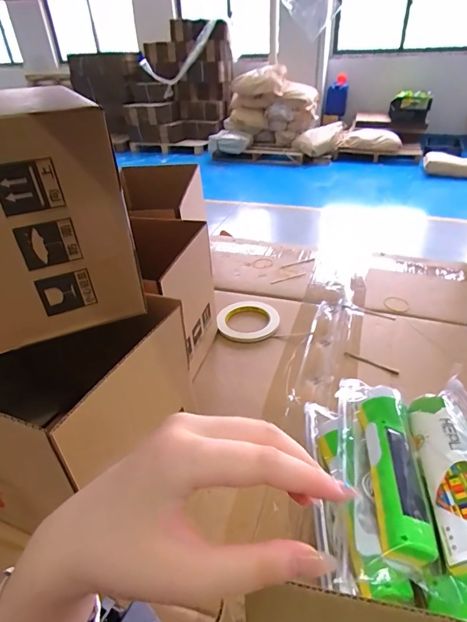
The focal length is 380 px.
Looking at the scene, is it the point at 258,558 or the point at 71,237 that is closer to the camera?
the point at 258,558

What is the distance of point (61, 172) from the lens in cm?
27.9

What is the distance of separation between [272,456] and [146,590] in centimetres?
7.9

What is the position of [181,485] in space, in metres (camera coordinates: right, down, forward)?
(-0.023, 0.077, 0.168)

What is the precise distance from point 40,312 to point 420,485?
1.228ft

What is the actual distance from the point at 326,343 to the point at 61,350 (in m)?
0.418

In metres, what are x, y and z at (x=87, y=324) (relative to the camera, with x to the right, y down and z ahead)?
(-0.129, 0.012, 0.346)

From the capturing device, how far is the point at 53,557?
7.04 inches

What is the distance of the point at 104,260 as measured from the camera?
322 millimetres

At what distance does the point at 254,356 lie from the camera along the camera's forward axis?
0.616 m

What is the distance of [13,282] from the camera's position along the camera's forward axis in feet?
1.001

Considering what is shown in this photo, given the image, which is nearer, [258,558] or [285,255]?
[258,558]

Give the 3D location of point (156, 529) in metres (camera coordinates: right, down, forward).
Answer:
(-0.034, 0.096, 0.168)

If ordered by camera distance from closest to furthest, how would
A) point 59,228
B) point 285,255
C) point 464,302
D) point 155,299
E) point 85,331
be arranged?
point 59,228 < point 85,331 < point 155,299 < point 464,302 < point 285,255

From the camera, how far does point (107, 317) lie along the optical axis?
35.4cm

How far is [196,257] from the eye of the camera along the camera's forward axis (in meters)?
0.529

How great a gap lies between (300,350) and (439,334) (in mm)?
243

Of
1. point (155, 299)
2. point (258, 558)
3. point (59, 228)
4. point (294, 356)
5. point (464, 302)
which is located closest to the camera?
point (258, 558)

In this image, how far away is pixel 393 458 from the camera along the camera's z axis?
1.194 ft

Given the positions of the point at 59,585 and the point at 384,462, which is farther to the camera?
the point at 384,462

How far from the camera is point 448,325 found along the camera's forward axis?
0.652 m

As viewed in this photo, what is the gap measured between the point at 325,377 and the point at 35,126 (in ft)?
1.500

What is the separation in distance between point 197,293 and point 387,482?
0.338 meters
